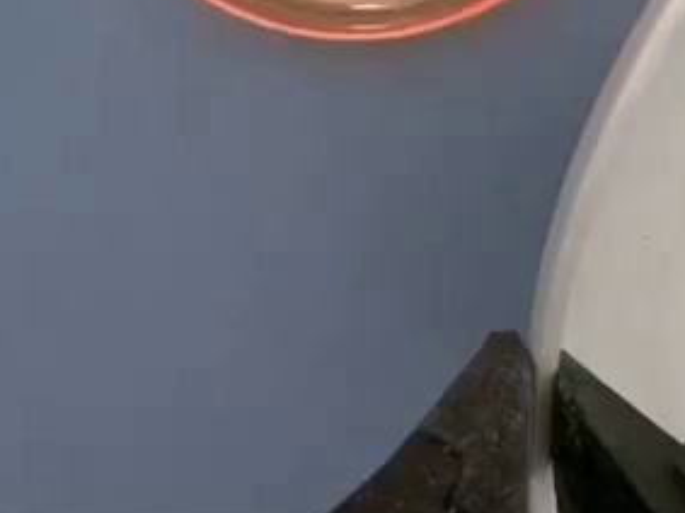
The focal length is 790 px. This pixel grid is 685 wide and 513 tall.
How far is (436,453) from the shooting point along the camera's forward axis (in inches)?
2.80

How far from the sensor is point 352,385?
0.237 meters

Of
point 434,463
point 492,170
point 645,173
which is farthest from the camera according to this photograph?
point 492,170

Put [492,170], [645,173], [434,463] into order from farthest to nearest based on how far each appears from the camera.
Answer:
[492,170] > [645,173] > [434,463]

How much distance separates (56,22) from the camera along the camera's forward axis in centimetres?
23.6

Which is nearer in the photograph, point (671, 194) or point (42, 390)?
point (671, 194)

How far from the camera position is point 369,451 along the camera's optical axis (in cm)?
23.8

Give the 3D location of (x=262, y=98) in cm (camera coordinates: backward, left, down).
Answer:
(-23.2, 2.2, -4.6)

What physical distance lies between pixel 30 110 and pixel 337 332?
0.110 meters

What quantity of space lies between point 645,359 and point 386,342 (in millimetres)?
119

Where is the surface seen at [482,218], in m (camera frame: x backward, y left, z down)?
(-0.229, -0.042, -0.011)

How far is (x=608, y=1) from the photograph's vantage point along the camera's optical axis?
0.725 feet

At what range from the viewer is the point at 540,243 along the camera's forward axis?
228 millimetres

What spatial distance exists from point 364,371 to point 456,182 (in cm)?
6.2

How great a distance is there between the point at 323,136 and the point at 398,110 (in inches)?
0.92

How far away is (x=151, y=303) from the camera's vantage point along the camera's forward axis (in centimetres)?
24.0

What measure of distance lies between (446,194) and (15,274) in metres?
0.128

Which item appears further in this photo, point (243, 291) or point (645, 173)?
point (243, 291)

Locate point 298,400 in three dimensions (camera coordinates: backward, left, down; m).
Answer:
(-0.239, 0.012, 0.043)

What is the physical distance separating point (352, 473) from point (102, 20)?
15.1cm

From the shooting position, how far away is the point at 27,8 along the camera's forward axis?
0.774ft

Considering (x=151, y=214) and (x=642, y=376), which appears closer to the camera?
(x=642, y=376)

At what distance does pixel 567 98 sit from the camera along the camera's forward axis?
22.4 centimetres
